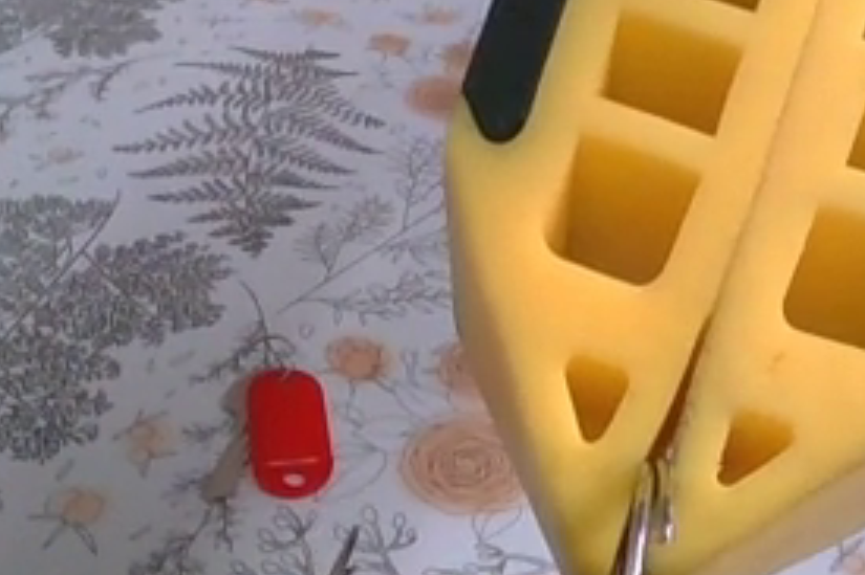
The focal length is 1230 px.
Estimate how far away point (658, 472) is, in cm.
9.2
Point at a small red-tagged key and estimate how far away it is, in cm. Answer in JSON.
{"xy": [290, 438], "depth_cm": 34.4}
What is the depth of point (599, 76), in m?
0.099
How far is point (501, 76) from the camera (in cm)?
9.9
